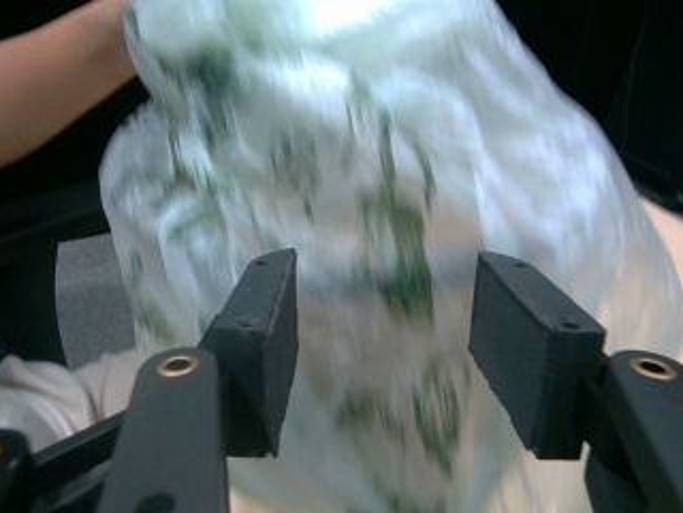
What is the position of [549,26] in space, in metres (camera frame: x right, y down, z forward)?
(0.730, -0.805, 1.609)

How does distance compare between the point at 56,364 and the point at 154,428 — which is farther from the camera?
the point at 56,364

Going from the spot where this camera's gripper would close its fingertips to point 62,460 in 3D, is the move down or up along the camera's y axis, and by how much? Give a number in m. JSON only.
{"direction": "down", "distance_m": 0.020}

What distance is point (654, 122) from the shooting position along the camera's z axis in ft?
5.286

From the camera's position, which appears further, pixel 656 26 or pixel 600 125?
pixel 600 125

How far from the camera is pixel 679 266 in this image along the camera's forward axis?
1.692 ft

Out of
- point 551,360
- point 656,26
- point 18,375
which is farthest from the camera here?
point 656,26

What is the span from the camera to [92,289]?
56.97 inches

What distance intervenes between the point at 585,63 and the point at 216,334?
193.9cm

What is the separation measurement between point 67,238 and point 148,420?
0.520m

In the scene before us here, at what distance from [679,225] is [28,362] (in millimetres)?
782

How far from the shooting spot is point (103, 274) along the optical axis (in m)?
1.498

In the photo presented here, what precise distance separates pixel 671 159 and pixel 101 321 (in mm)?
1972

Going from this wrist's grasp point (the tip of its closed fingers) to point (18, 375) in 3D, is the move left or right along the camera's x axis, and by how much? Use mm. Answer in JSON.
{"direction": "left", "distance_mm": 336}

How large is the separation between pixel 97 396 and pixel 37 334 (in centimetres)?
11.2

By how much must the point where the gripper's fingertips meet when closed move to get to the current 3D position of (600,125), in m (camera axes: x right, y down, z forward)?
(0.977, -0.506, 1.634)

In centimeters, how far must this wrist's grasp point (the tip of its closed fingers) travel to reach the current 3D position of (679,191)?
200.4

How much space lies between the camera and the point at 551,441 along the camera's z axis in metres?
0.075

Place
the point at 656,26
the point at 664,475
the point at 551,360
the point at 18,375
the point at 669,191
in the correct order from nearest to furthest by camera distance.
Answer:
1. the point at 664,475
2. the point at 551,360
3. the point at 18,375
4. the point at 656,26
5. the point at 669,191

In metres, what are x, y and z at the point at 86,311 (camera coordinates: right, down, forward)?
(-0.754, 0.161, 1.373)

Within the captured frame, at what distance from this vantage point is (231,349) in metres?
0.072

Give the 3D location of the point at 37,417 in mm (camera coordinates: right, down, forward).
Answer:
(-265, 141, 403)

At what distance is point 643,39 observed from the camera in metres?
1.486

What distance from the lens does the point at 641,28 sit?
4.849 feet

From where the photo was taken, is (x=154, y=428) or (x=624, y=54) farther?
(x=624, y=54)

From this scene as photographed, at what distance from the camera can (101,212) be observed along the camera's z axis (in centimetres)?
51.3

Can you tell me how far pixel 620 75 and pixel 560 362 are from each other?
6.267 feet
